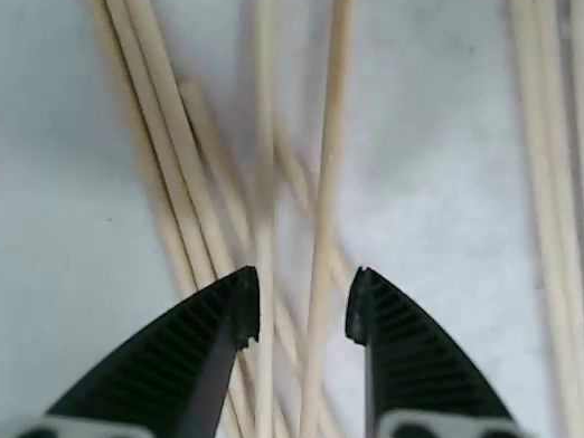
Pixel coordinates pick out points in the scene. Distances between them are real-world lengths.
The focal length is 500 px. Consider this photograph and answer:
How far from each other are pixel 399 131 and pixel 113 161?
82 millimetres

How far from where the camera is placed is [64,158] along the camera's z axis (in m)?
0.140

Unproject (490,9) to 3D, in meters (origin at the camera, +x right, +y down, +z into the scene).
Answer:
(0.054, -0.057, 0.136)

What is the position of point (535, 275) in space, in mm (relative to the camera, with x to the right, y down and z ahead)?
(78, 18, 164)

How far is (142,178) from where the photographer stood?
143 millimetres

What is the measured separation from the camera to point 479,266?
16.3 centimetres

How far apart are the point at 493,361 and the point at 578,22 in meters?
0.109

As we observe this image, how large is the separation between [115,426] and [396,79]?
0.110 meters

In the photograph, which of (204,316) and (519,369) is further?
(519,369)

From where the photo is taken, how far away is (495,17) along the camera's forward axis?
0.449 feet

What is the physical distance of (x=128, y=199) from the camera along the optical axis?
5.73 inches

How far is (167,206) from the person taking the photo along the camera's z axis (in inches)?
5.74

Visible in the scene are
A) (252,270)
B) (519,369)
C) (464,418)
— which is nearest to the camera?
(464,418)

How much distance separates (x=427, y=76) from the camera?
0.141 metres

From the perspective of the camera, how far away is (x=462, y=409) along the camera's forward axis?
8.3cm

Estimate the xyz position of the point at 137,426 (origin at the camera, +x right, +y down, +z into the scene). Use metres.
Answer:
(-0.024, 0.032, 0.080)

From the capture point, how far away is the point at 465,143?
148 mm

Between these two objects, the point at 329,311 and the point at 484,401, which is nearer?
the point at 484,401

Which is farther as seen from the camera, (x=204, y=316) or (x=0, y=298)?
(x=0, y=298)

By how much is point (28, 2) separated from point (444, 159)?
12.1 cm

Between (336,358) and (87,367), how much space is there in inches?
3.17

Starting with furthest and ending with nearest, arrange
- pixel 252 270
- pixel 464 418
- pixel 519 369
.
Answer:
pixel 519 369
pixel 252 270
pixel 464 418
